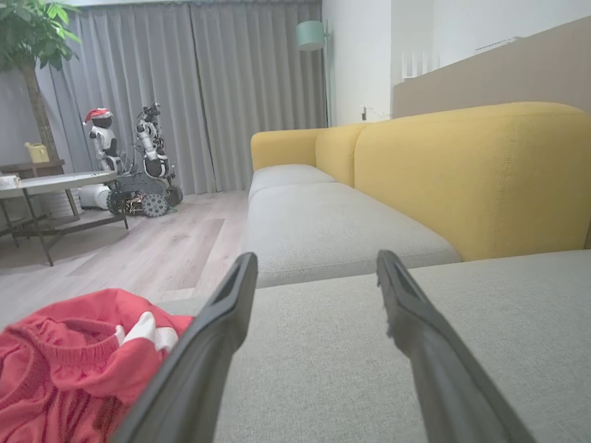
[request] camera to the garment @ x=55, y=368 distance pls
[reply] 24.8 centimetres
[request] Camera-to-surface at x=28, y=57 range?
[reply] 267.7 centimetres
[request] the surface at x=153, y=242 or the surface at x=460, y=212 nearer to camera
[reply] the surface at x=460, y=212
